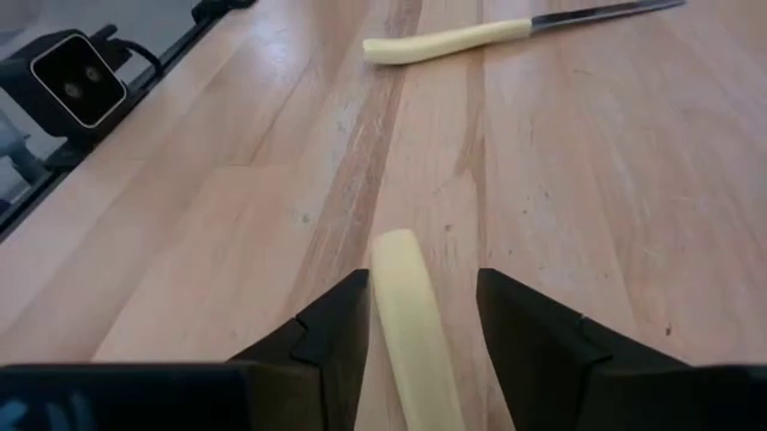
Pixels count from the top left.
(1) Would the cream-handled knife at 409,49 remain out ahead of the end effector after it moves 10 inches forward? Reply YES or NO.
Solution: NO
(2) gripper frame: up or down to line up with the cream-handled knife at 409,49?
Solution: up
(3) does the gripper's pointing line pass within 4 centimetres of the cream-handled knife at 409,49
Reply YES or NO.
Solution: NO
